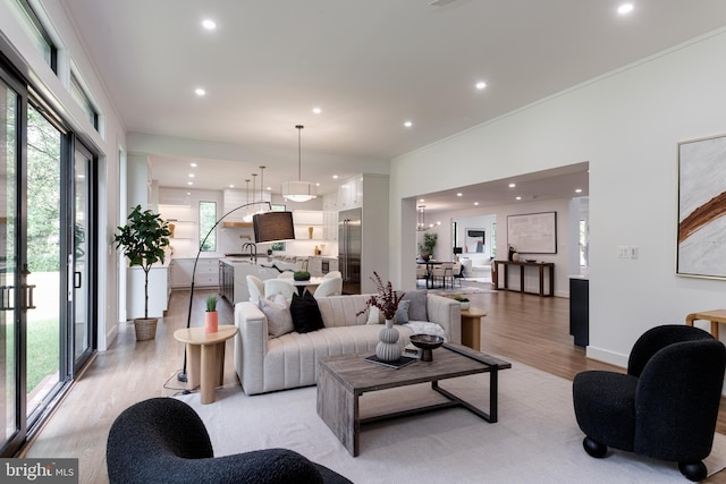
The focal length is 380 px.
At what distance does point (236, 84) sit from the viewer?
4.38 metres

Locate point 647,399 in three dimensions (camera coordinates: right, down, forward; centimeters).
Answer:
(163, 91, 219)

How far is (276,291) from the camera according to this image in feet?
17.3

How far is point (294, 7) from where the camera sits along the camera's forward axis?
9.80 ft

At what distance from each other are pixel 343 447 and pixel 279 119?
4545 mm

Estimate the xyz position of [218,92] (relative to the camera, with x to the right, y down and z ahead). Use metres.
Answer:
(-1.75, -1.81, 4.61)

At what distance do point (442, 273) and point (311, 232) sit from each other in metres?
4.18

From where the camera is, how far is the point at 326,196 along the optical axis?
11258mm

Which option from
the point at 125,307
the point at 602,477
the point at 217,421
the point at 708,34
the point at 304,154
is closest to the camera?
the point at 602,477

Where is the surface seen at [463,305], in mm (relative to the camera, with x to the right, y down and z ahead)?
(1168, 739, 4434)

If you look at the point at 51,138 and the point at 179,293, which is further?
the point at 179,293

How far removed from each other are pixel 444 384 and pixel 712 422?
1.91 m

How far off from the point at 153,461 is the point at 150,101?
5.19m

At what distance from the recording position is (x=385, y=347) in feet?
9.33

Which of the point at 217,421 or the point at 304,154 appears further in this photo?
the point at 304,154

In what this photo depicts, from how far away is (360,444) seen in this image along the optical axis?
8.32 ft

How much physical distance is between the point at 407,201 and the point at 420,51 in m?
4.45

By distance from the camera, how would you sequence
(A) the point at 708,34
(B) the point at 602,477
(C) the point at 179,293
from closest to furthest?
(B) the point at 602,477 < (A) the point at 708,34 < (C) the point at 179,293

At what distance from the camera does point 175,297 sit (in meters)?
9.12

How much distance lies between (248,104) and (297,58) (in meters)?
1.48

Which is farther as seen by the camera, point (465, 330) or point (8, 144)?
point (465, 330)

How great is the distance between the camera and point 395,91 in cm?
457

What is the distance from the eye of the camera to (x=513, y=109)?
17.0ft
